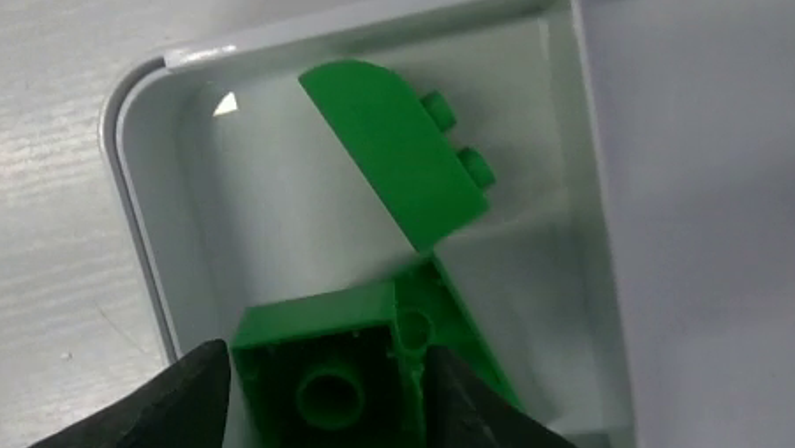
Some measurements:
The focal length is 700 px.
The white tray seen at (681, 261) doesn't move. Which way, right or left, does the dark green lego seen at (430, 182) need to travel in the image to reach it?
right
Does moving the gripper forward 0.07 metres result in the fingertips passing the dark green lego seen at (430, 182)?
yes
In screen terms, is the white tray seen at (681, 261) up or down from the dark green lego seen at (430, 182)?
down
